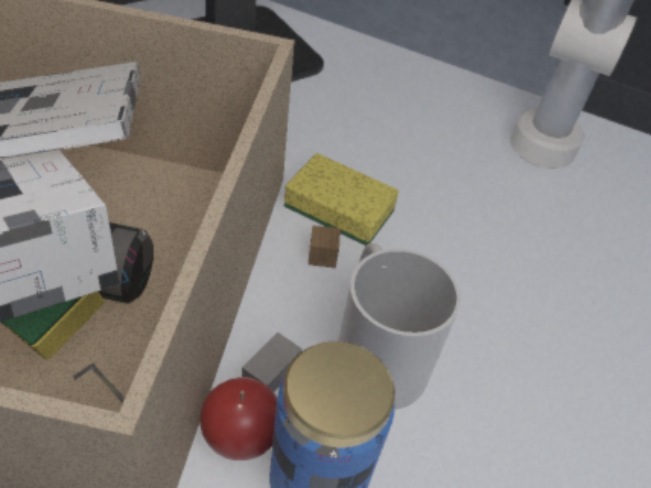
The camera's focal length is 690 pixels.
Measure how much further back the sponge seen at <341, 198> is relative to the jar seen at <329, 432>. Round it. Tell me briefly. -> Around 30 cm, I think.
Measure how much further back the block seen at <324, 247> is relative to the spot at <256, 389>. Round it. Tell me briefly. -> Around 14 cm, I think.
Measure how much further back the spot at <537, 120> is relative to the spot at <420, 350>. Round it. Tell me briefly. -> Around 29 cm, I think.
